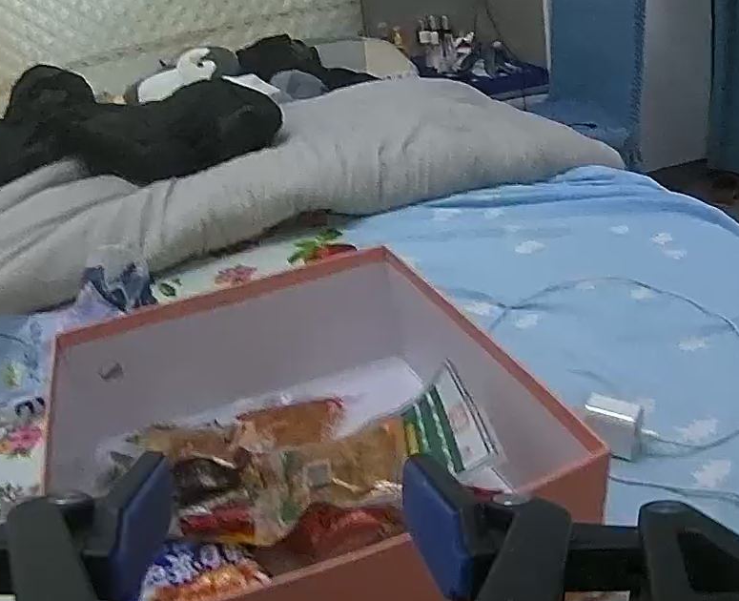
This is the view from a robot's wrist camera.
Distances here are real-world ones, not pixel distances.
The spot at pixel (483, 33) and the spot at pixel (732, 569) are two hundred thirty-seven centimetres apart.
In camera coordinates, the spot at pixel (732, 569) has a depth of eight centimetres.
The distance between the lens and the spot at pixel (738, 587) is seven centimetres.
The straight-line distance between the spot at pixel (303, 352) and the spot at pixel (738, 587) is fifty-eight centimetres.
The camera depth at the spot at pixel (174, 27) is one hundred ninety-seven centimetres.
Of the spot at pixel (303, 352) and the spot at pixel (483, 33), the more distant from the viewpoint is the spot at pixel (483, 33).
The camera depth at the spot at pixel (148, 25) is one hundred ninety-four centimetres.
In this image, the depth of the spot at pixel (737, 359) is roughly sixty centimetres.
